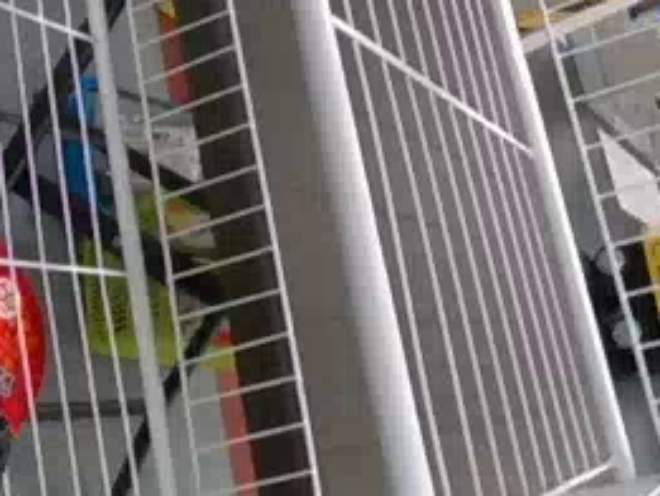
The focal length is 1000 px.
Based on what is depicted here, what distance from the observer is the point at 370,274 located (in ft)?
0.958

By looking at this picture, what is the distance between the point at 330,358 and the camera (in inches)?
23.35

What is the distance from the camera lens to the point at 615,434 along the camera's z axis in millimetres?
497

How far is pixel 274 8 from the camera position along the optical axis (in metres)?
0.644

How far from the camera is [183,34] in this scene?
0.659 metres
